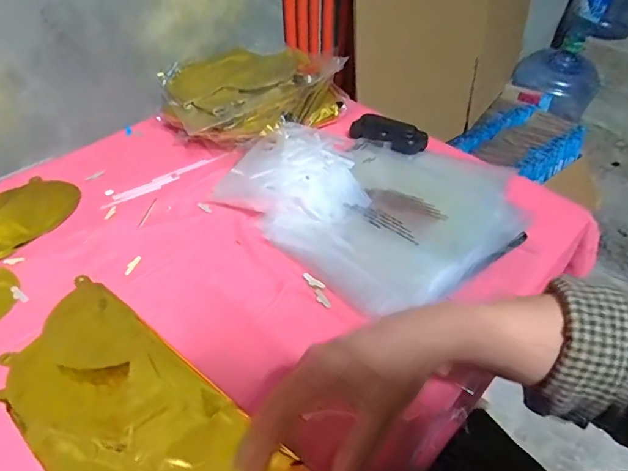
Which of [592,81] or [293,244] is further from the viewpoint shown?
[592,81]

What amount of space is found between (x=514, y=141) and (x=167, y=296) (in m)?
0.992

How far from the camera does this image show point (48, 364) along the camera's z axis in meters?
0.407

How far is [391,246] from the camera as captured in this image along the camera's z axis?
18.26 inches

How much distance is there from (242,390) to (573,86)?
1.307 metres

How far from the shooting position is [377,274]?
1.443ft

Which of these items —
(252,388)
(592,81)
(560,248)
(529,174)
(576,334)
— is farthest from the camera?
(592,81)

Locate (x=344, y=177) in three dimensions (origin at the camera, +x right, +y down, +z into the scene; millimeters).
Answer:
(38, -72, 551)

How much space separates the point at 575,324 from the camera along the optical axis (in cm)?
29.8

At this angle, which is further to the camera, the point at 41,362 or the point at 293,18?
the point at 293,18

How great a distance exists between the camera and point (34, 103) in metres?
0.588

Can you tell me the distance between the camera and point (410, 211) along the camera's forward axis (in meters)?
0.508

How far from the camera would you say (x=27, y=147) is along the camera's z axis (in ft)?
2.019

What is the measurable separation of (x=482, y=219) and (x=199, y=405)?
0.346m

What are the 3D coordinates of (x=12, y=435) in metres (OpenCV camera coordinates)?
(-0.251, 0.167, 0.375)

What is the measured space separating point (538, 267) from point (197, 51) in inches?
23.03

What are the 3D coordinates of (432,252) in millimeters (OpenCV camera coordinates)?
(121, 17, 454)

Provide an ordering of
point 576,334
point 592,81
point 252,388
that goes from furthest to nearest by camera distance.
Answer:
point 592,81 → point 252,388 → point 576,334

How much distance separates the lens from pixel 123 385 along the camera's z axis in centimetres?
39.4

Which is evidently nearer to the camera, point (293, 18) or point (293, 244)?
point (293, 244)

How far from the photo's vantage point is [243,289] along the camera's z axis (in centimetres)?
48.2

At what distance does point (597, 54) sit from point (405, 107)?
61.2cm

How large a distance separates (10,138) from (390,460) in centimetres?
60.8
